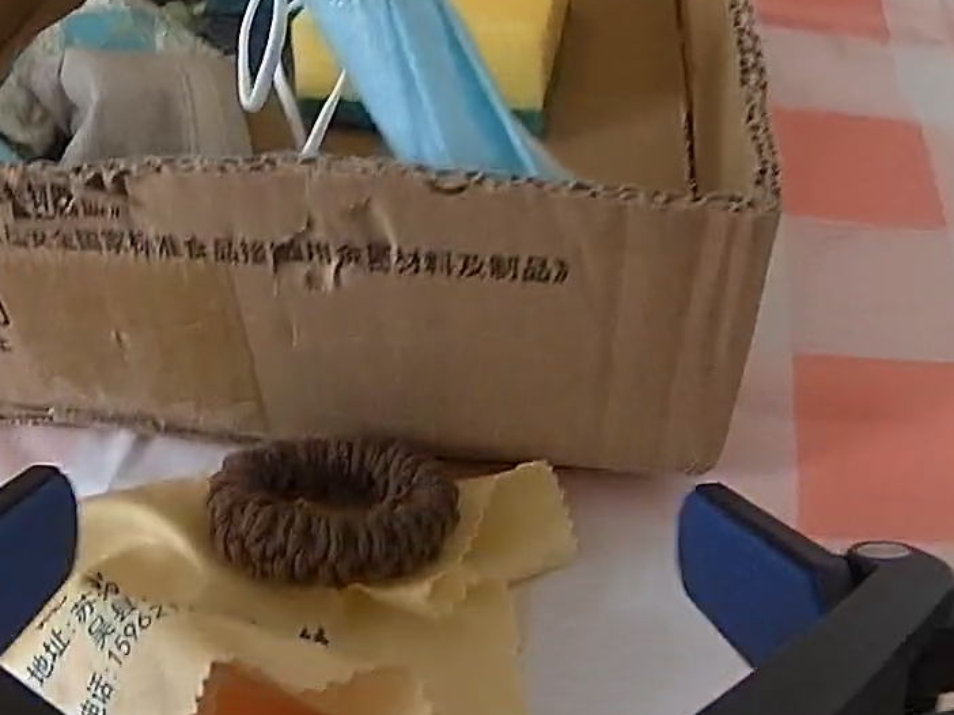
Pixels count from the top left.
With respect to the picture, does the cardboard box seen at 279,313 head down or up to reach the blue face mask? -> up
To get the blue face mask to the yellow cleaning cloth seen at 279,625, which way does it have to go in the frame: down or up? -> down
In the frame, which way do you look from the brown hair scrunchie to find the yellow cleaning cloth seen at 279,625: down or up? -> down
